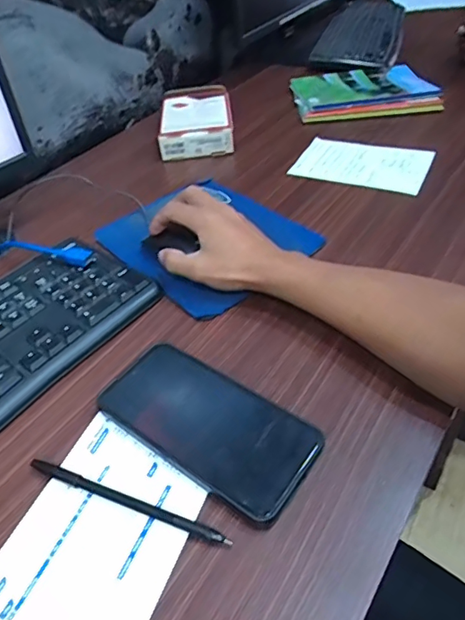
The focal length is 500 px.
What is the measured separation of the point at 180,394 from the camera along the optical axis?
15.25 inches

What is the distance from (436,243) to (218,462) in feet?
1.298

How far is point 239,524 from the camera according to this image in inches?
12.84

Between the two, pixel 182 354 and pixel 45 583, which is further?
pixel 182 354

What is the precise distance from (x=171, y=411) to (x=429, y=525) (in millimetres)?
911

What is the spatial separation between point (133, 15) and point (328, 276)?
618 millimetres

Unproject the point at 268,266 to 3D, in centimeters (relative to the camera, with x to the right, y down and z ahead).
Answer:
(3.1, -3.9, 43.7)

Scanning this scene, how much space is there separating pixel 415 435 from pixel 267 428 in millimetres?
105

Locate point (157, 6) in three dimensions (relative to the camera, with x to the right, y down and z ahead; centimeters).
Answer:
(-12.6, -50.9, 81.0)

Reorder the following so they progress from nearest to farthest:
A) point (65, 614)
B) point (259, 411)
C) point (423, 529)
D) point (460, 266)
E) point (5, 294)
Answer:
point (65, 614), point (259, 411), point (5, 294), point (460, 266), point (423, 529)

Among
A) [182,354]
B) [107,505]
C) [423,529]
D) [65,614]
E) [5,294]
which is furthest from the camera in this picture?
[423,529]

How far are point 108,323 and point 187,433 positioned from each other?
142mm

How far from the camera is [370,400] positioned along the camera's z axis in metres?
0.388

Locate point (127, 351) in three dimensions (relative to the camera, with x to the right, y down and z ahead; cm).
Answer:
(-9.4, 3.7, 44.4)

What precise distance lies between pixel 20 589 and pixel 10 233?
16.09 inches

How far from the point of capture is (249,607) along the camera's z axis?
290 millimetres

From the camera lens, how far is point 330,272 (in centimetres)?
41.9

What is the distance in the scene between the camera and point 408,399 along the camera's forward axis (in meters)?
0.385

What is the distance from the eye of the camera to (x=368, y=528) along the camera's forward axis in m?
0.321

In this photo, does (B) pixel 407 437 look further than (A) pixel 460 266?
No

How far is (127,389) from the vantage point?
395 mm

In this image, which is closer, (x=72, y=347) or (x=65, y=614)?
(x=65, y=614)

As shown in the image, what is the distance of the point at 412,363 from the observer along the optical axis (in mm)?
377
